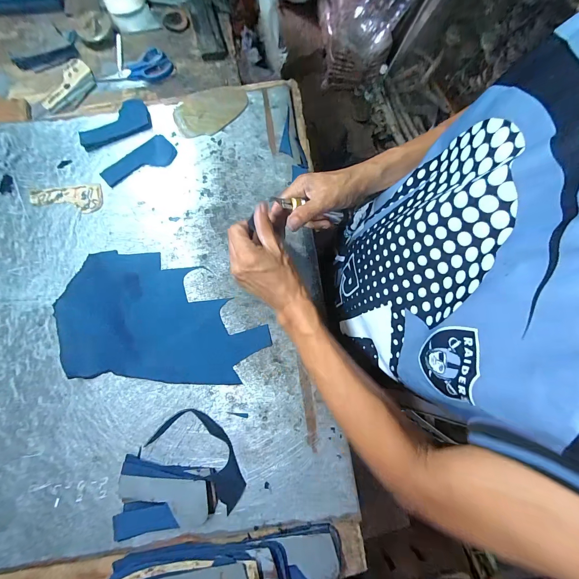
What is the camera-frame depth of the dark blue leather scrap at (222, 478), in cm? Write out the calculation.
Opposite edges: (165, 421), (245, 488)
Actual span across the line of sight ≈ 16.2 cm
Apparent span = sqrt((245 - 165)^2 + (488 - 421)^2) = 104 px
Focal length ≈ 280 px
Distance from the camera = focal length * actual span / apparent span = 280 * 16.2 / 104 = 43.6 cm
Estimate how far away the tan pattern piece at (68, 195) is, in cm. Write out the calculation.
Opposite edges: (30, 202), (103, 195)
Actual span across the line of sight ≈ 13.4 cm
Apparent span = sqrt((103 - 30)^2 + (202 - 195)^2) = 73 px
Distance from the camera = focal length * actual span / apparent span = 280 * 13.4 / 73 = 51.4 cm
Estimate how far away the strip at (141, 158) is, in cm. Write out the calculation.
Opposite edges: (108, 185), (171, 144)
Actual span across the line of sight ≈ 14.2 cm
Apparent span = sqrt((171 - 108)^2 + (185 - 144)^2) = 75 px
Distance from the camera = focal length * actual span / apparent span = 280 * 14.2 / 75 = 53.0 cm
